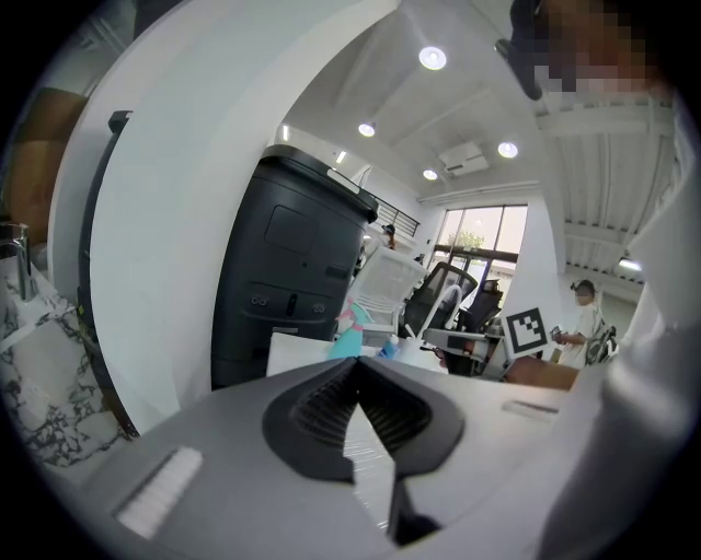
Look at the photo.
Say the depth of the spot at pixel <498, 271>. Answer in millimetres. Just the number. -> 3989
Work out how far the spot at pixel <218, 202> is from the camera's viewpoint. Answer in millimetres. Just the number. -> 262
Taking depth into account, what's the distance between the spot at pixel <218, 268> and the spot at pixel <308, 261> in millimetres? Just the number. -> 282
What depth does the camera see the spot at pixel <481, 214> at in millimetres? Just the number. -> 4779
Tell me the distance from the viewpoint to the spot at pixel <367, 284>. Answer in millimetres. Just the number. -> 918
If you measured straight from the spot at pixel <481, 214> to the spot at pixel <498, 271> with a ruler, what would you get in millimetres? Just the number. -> 2226
